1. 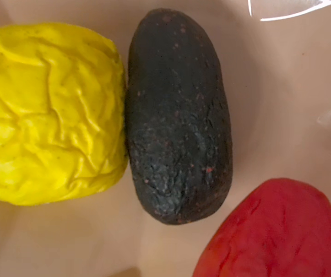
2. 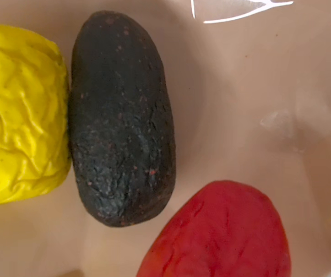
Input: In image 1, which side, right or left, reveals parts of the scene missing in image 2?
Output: left
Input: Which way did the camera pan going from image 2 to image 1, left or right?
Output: left
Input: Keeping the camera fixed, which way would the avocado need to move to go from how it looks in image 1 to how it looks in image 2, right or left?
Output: left
